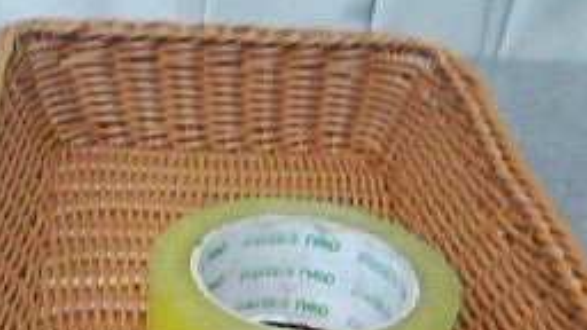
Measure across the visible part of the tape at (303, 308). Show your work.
Actual size ≈ 10.2 cm
Opposite edges: (150, 307), (454, 318)
Apparent size = sqrt((454 - 150)^2 + (318 - 307)^2) = 304 px
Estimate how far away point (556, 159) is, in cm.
65.2
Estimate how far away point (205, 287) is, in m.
0.408
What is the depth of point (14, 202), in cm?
48.5
